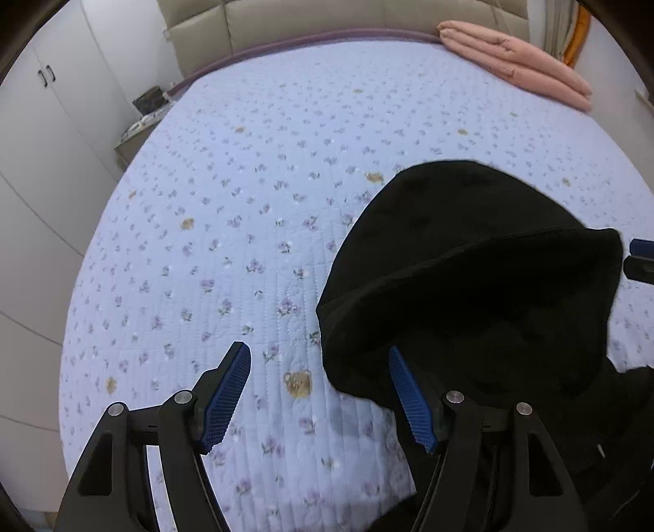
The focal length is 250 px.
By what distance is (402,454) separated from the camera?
0.422 ft

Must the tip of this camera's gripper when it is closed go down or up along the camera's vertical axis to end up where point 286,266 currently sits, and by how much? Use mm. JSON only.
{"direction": "up", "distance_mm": 44}

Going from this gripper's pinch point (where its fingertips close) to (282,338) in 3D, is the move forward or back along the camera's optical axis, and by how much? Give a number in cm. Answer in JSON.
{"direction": "forward", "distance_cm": 4.9}

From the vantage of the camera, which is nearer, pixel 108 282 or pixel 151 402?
pixel 151 402

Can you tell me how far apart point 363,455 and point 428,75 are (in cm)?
69.8

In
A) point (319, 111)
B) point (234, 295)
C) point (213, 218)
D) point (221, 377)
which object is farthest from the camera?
point (319, 111)

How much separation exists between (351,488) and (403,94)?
0.54 meters

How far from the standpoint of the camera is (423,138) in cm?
27.6

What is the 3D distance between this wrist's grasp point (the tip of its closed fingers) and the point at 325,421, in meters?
0.06

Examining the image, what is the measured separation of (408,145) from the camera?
27.1cm

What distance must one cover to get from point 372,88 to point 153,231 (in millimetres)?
450

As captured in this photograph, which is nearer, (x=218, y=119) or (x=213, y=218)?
(x=213, y=218)

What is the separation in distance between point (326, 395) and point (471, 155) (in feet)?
1.03

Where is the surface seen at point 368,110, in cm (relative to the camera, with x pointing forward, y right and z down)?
(32.8, 7.4, -26.2)

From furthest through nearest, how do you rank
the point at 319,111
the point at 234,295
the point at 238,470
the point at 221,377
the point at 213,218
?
the point at 319,111 → the point at 213,218 → the point at 234,295 → the point at 238,470 → the point at 221,377

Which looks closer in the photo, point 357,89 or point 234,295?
point 234,295

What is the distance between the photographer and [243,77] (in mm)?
559

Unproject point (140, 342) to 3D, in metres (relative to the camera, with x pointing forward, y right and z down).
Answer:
(0.192, -0.175, 0.063)

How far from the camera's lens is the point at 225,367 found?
90 millimetres

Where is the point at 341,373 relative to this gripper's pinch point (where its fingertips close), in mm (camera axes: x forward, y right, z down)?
(14, 12, 23)

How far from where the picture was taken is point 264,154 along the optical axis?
29.7cm

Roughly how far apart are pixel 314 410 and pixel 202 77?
1.22m

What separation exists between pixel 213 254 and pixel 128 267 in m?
0.13

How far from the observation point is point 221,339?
185 mm

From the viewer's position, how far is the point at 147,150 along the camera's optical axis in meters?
0.41

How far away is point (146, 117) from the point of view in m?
0.92

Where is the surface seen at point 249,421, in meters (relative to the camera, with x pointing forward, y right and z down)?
(0.152, -0.051, 0.101)
